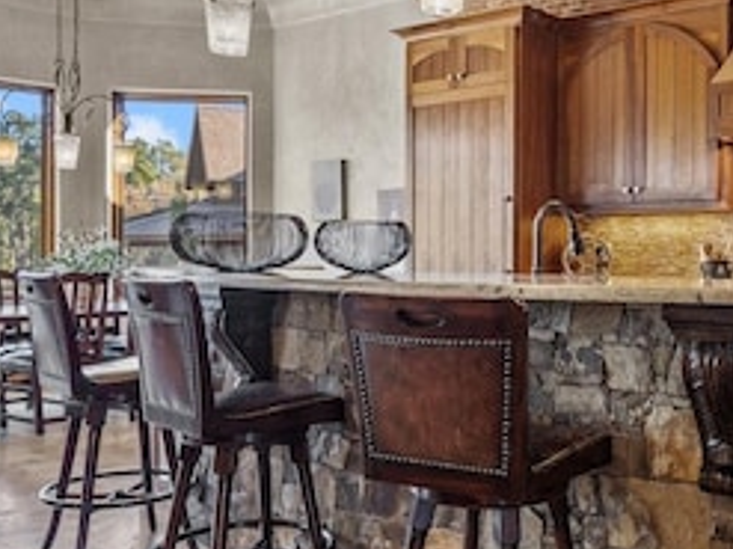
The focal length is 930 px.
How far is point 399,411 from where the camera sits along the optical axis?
6.74ft

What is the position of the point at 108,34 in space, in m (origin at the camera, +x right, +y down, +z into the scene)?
(-2.18, -2.12, 8.56)

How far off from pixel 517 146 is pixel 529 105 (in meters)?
0.27

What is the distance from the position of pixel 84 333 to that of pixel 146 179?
2722mm

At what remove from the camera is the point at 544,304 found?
2496 millimetres

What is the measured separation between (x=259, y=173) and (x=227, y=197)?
1.19 ft

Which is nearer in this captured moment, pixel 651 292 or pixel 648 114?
pixel 651 292

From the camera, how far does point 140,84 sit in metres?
8.63

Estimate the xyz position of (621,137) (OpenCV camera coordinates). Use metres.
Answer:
(1.49, -0.80, 5.21)

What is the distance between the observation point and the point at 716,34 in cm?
476

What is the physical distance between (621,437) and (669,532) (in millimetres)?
251

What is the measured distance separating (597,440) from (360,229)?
1.33 m

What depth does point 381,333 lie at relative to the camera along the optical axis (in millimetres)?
2039

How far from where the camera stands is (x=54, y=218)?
27.9ft

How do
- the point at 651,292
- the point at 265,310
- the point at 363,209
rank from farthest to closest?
the point at 363,209 → the point at 265,310 → the point at 651,292

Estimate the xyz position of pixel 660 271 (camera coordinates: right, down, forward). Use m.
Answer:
(1.76, -0.02, 5.33)

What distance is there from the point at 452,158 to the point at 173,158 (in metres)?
3.77

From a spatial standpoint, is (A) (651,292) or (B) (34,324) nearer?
(A) (651,292)

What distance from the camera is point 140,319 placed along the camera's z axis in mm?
2859

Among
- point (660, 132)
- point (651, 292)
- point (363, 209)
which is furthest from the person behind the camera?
point (363, 209)

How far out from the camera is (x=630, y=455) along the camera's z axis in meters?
2.27

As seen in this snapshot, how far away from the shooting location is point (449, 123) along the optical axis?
19.0ft
